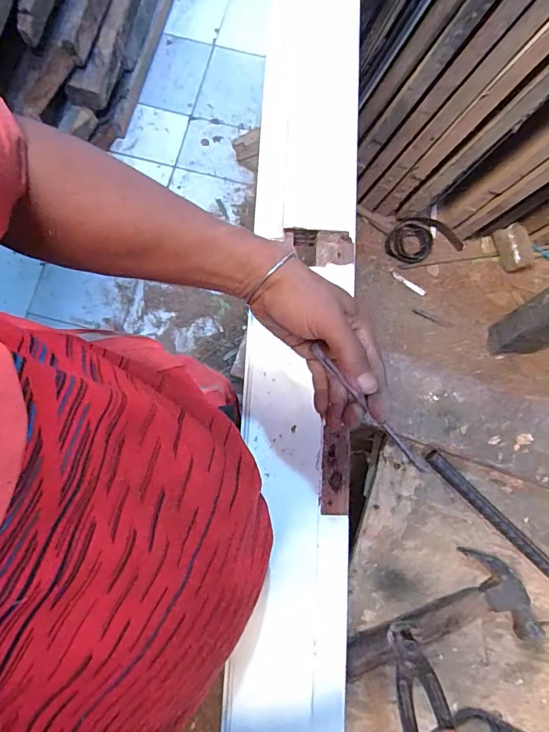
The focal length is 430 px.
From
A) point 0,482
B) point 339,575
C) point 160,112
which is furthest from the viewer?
point 160,112

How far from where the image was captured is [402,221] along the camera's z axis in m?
1.351

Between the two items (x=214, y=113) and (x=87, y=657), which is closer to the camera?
(x=87, y=657)

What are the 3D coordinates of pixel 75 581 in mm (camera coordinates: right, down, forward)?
(-88, 95, 187)

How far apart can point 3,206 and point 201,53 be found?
1623 mm

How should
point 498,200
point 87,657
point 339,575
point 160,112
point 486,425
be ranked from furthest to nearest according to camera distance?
point 160,112, point 498,200, point 486,425, point 339,575, point 87,657

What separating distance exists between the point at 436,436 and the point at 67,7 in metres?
1.385

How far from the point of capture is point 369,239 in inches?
52.78

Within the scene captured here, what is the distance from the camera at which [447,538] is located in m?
0.551

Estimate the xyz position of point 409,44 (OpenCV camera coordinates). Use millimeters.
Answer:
(261, -622, 826)

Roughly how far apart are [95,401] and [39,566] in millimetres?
87

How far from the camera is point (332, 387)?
0.387 m

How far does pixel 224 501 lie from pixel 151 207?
22.0 cm

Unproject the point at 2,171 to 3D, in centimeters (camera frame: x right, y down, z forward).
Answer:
(-16.5, -11.8, 25.8)

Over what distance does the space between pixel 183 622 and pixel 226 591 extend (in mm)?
47

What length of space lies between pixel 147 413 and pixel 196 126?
1.486 meters

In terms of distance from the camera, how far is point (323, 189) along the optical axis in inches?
86.58

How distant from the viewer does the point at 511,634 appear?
1.746 feet

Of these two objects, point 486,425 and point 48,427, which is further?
point 486,425

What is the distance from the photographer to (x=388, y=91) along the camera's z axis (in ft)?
3.055

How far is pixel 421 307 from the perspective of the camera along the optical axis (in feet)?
4.259

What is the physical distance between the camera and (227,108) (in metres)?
1.487

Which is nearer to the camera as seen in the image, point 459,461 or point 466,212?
point 459,461
